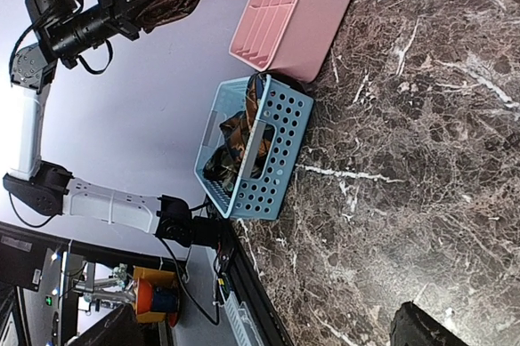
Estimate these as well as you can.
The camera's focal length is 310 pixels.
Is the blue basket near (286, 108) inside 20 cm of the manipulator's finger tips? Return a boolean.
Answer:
False
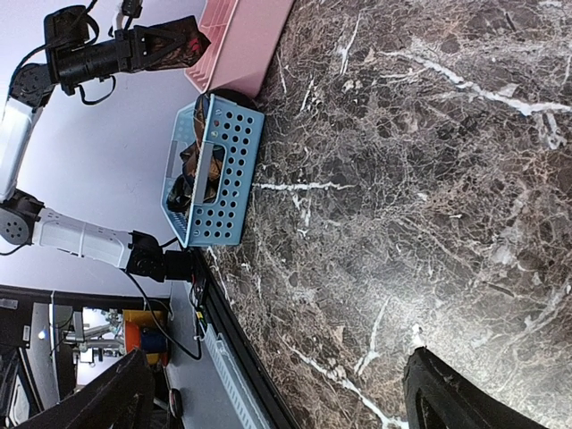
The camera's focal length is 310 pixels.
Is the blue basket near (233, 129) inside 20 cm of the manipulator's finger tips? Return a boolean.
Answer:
False
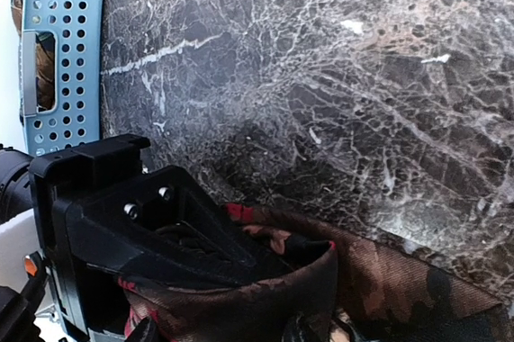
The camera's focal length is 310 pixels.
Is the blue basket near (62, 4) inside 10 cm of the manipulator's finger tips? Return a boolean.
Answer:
False
